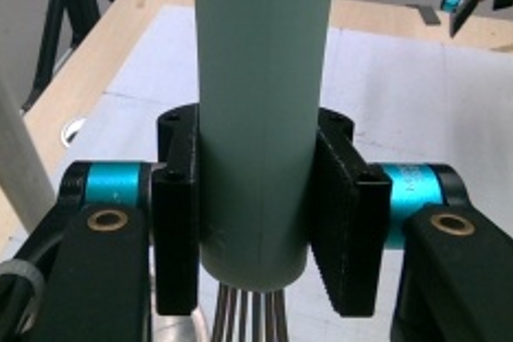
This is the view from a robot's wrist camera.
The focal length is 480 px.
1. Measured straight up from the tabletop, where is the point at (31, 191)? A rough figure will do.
Its height is 22 cm.
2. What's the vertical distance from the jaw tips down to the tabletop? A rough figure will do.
I'd estimate 29 cm.
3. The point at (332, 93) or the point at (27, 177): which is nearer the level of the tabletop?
The point at (332, 93) is lower.
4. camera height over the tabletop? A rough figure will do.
It's 38 cm up.
